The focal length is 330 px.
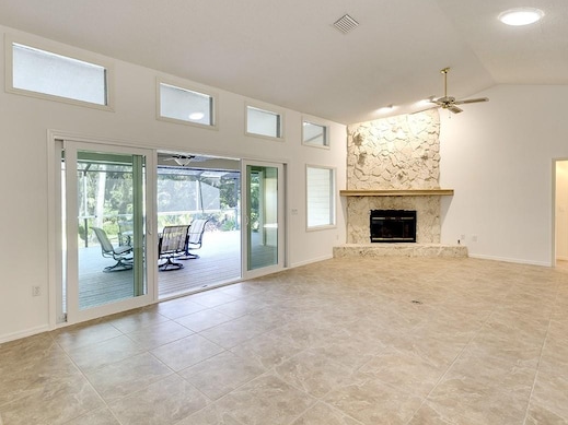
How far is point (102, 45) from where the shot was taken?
11.2 feet

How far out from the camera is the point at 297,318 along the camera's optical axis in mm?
3741

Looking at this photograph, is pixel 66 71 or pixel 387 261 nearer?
pixel 66 71

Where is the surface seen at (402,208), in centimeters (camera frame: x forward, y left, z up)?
(776, -273, 11)

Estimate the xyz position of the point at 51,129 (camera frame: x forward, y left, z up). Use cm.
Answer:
(326, 237, 85)

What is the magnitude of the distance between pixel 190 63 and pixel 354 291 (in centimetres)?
376

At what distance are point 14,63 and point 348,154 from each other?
631 cm

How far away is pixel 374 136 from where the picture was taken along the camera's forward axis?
7.81m

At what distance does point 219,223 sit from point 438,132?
26.9 ft

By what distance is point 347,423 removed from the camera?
2.06 m

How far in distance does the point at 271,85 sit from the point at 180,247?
12.0 ft

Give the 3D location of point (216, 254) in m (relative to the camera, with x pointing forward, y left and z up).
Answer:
(8.00, 1.66, -1.01)

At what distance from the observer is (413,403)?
226 cm

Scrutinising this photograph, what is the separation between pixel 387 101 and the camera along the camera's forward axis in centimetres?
638

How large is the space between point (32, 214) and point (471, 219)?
300 inches

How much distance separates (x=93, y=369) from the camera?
2.60 meters

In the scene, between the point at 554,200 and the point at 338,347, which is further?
the point at 554,200

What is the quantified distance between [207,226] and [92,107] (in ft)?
29.7

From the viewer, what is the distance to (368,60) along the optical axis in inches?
181

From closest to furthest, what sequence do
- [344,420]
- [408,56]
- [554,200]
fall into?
[344,420] < [408,56] < [554,200]

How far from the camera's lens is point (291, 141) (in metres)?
6.22

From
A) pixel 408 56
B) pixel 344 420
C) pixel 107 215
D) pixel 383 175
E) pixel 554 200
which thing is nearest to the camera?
pixel 344 420

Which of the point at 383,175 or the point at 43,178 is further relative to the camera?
the point at 383,175
